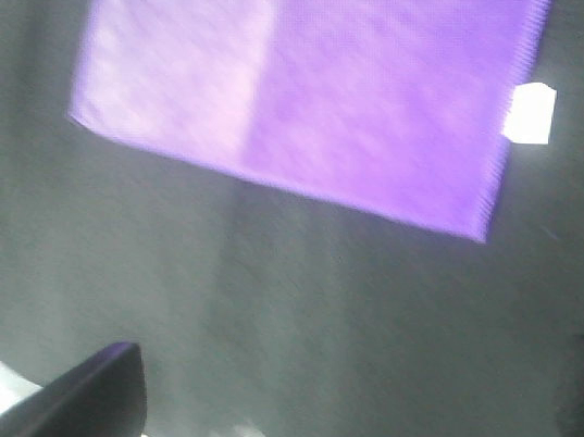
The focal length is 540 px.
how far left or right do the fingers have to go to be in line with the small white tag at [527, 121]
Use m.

Right: 0.086 m.

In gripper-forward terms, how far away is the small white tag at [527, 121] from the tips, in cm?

15.3 cm.

